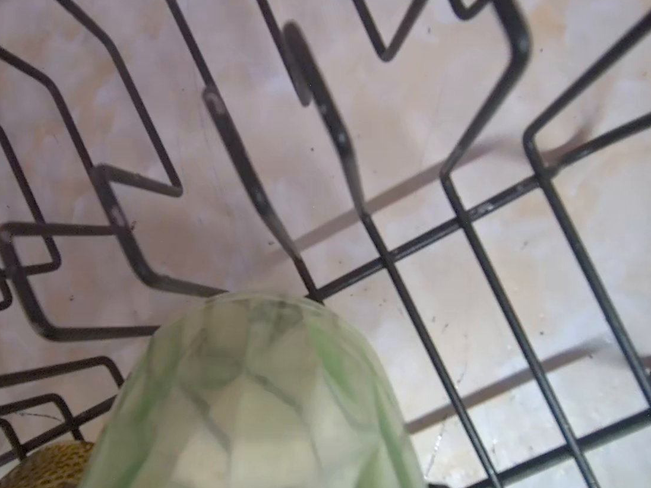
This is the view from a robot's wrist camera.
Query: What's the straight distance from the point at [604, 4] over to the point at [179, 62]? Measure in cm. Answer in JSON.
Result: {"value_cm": 14.9}
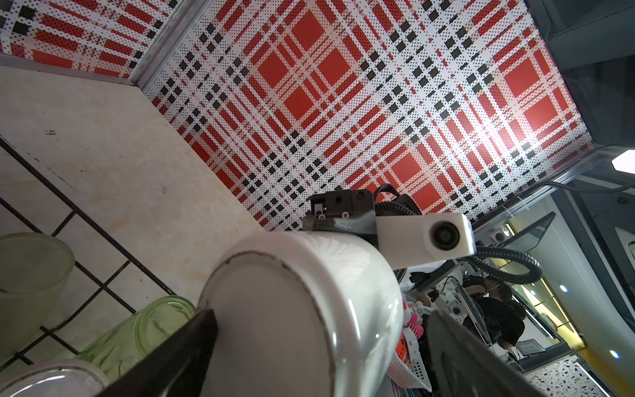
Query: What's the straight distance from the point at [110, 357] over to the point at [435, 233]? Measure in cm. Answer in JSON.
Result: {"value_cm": 30.6}
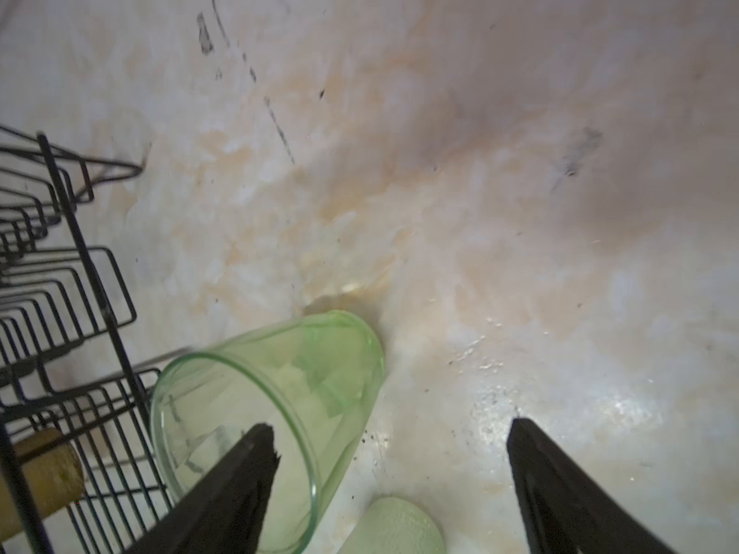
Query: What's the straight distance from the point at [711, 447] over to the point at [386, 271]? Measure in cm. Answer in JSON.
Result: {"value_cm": 16.9}
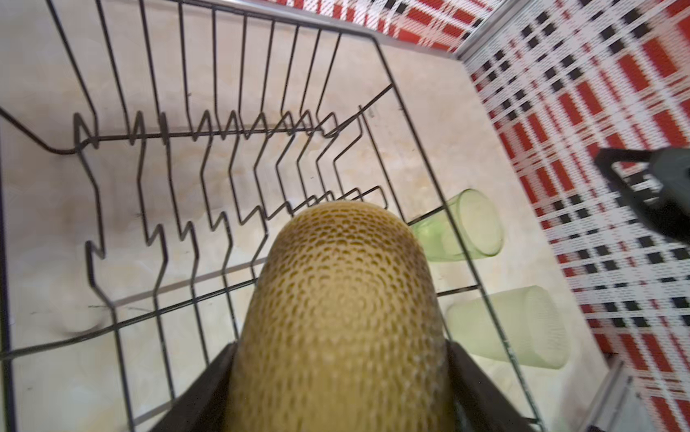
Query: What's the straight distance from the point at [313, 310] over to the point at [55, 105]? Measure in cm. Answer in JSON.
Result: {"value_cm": 32.3}
